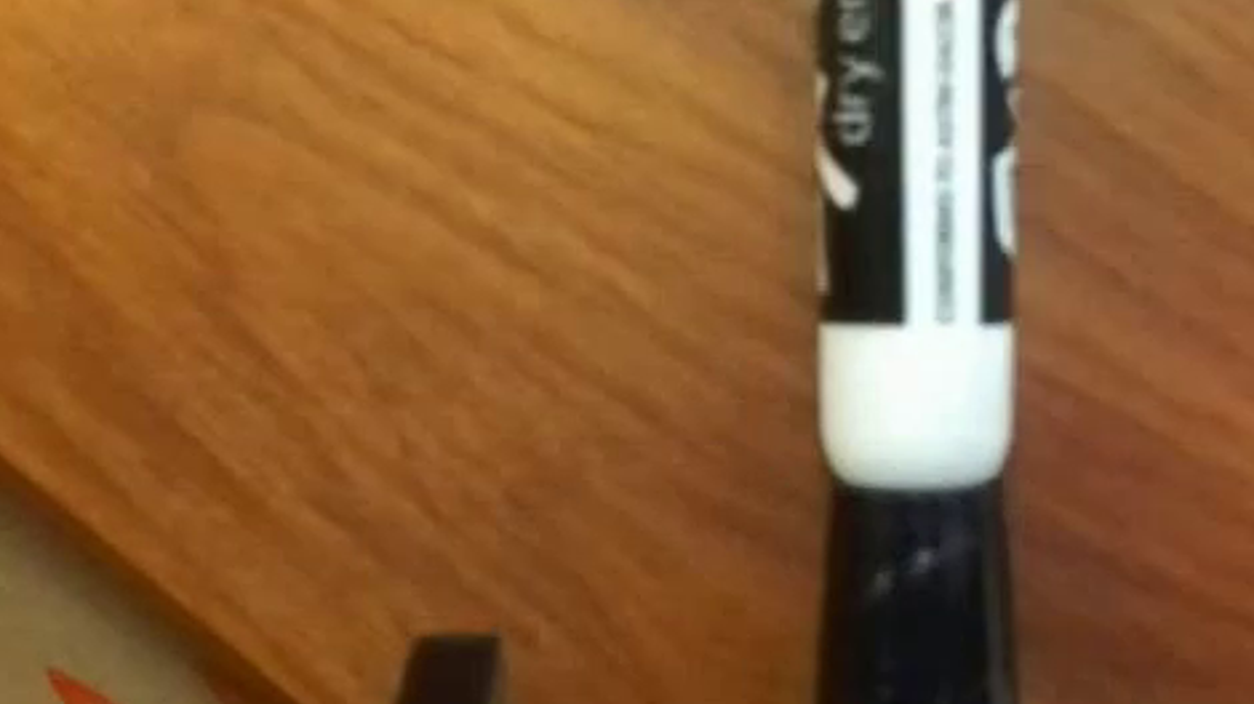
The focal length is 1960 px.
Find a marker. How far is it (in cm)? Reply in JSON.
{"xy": [916, 44], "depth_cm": 16.7}
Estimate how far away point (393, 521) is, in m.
0.205
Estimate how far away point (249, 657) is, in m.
0.210
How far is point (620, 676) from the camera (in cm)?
20.3
